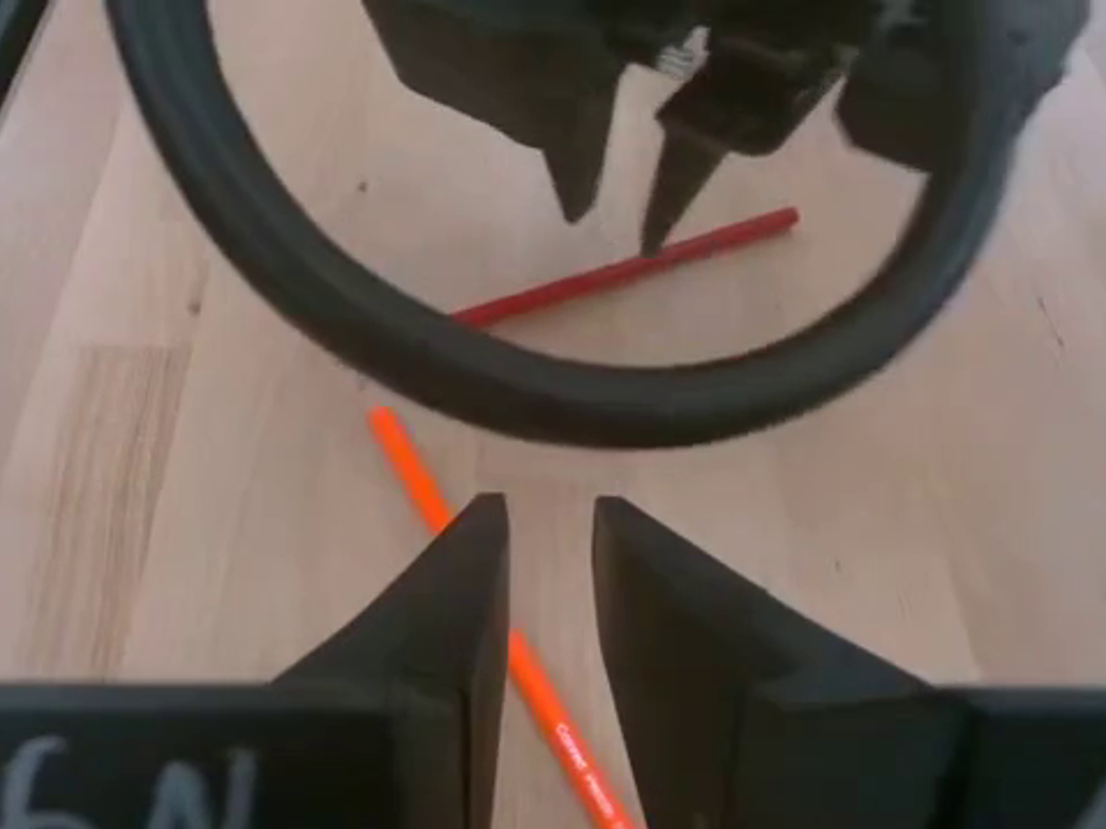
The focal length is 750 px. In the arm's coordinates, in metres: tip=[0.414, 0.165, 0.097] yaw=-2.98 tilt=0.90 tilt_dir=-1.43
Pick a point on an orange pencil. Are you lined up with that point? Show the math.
Orange pencil: pixel (539, 693)
Spot straight below the gripper: (514, 685)
Offset right in the picture ≈ 0.007 m
Offset up in the picture ≈ -0.003 m
Picture right, in the arm's axes = (cos(yaw), sin(yaw)) = (cos(-2.98), sin(-2.98)) = (-0.987, -0.161)
Picture up, in the arm's axes = (-sin(yaw), cos(yaw)) = (0.161, -0.987)
Move = offset right × picture right + offset up × picture up = 0.007 × (-0.987, -0.161) + (-0.003) × (0.161, -0.987) = (-0.007, 0.002) m
New position = tip + move = (0.414, 0.165) + (-0.007, 0.002) = (0.407, 0.167) m
Length of the move = √((-0.007)² + 0.002²) = 0.007 m
Lined up (within 0.02 m)? 0.007 < 0.02, so yes
